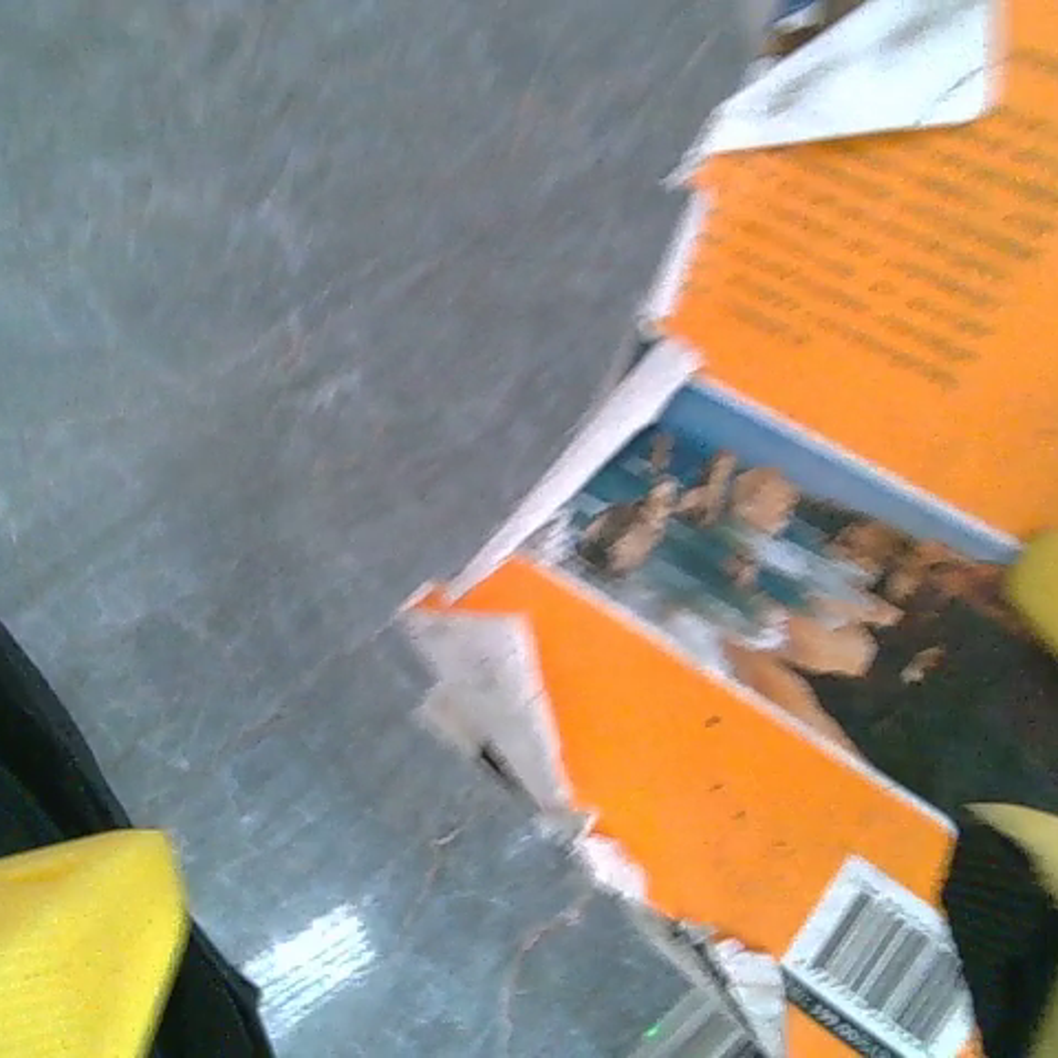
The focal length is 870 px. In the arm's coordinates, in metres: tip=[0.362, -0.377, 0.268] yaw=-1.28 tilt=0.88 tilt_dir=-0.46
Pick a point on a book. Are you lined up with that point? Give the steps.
Book: pixel (893, 375)
Going straight down, the gripper lands at: (90, 726)
Error right in the image ≈ 0.096 m
Error up in the image ≈ 0.076 m
Image right, in the arm's axes = (cos(yaw), sin(yaw)) = (cos(-1.28), sin(-1.28)) = (0.287, -0.958)
Image up, in the arm's axes = (-sin(yaw), cos(yaw)) = (0.958, 0.287)
Move = error right · image right + error up · image up = 0.096 · (0.287, -0.958) + 0.076 · (0.958, 0.287) = (0.100, -0.070) m
Target = tip + move = (0.362, -0.377) + (0.100, -0.070) = (0.462, -0.447) m
Distance to move = √(0.100² + (-0.070)²) = 0.122 m
Lined up (within 0.02 m)? 0.122 ≥ 0.02, so no
